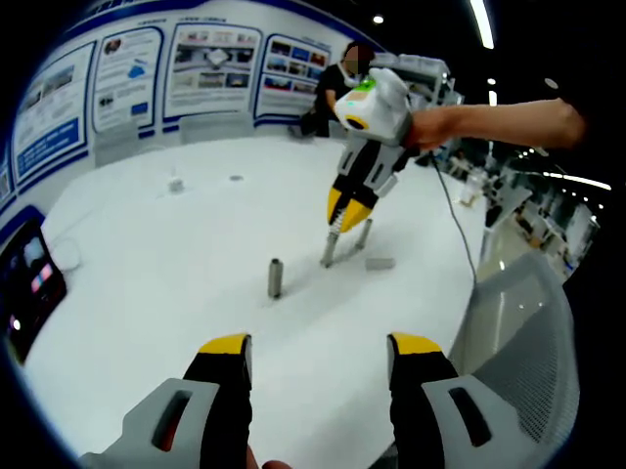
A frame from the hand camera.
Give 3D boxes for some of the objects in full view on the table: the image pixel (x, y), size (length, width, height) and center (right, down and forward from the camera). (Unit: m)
1. gray metal cylinder: [276, 267]; [0.014, 0.013, 0.056]; [-0.043, 0.054, 0.232] m

